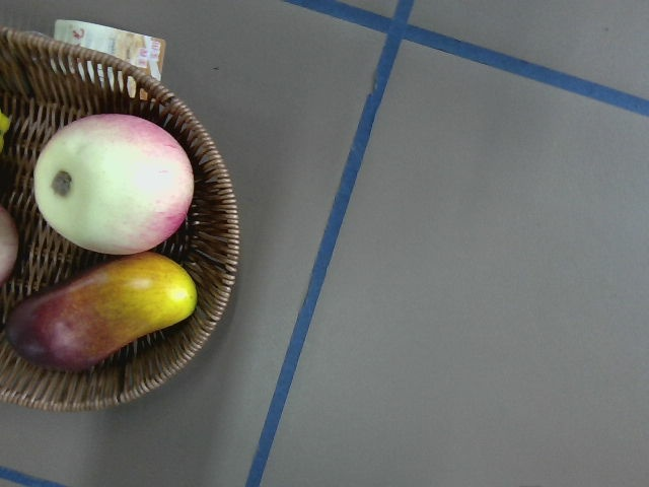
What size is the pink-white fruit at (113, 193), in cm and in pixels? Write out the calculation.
Physical span ≈ 8.0 cm
Edges: (113, 114), (113, 254)
Span in the image = 254 − 114 = 140 px
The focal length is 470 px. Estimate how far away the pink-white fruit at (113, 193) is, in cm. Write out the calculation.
Depth = focal length × physical span ÷ span in the image = 470 × 8.0 ÷ 140 = 26.9 cm
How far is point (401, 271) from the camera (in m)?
0.34
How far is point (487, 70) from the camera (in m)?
0.32
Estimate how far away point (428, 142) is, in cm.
32.3
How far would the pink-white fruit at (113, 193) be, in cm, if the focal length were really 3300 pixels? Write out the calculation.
Depth = focal length × physical span ÷ span in the image = 3300 × 8.0 ÷ 140 = 188.6 cm
